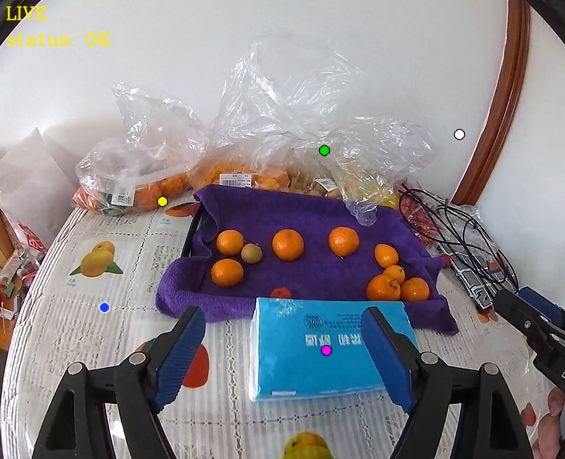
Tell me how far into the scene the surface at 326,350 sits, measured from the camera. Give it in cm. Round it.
17 centimeters
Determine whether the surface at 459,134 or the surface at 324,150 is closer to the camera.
the surface at 324,150
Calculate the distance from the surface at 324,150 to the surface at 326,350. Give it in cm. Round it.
28 centimeters
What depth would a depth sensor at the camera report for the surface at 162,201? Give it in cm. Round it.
37 centimeters
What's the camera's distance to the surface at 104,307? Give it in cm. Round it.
21 centimeters
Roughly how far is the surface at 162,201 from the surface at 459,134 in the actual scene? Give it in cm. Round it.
72 centimeters
